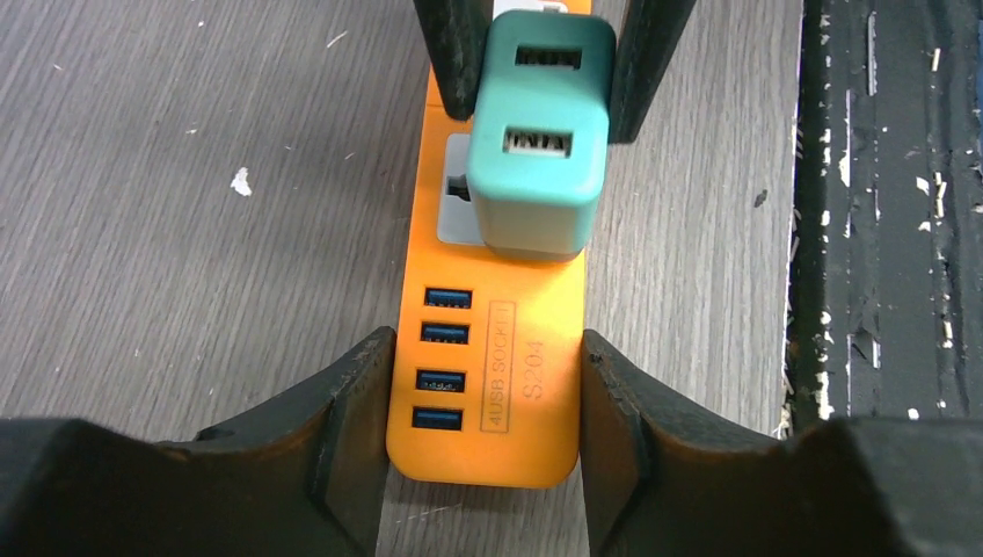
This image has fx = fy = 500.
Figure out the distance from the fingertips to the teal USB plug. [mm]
72 mm
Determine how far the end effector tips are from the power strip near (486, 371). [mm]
24 mm
